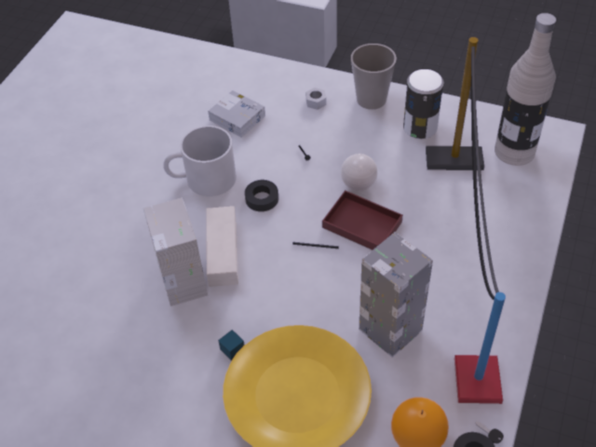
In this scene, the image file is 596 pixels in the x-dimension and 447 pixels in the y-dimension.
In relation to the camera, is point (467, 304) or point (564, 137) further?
point (564, 137)

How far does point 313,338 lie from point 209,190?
364mm

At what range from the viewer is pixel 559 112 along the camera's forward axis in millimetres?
2823

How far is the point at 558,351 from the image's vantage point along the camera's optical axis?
7.341 ft

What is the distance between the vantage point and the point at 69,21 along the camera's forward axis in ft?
6.13

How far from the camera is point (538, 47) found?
1363 mm

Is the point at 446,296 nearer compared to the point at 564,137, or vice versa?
the point at 446,296

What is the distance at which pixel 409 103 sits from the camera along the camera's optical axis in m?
1.54

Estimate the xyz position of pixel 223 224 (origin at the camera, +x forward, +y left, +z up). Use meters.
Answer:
(1.430, 0.129, -0.002)

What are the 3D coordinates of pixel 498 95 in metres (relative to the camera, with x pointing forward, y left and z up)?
(2.886, -0.694, 0.443)

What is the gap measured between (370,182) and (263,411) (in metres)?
0.46

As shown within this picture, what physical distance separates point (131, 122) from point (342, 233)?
506mm

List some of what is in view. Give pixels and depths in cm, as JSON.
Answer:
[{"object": "ball", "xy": [358, 172], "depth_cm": 146.8}, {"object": "cup", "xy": [372, 83], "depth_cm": 158.9}]

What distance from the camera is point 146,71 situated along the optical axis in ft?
5.75

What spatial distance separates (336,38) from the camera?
3.11 metres

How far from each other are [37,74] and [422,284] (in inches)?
39.31

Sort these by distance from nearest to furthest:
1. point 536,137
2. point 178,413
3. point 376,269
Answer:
1. point 376,269
2. point 178,413
3. point 536,137

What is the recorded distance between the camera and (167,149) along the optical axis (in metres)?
1.60
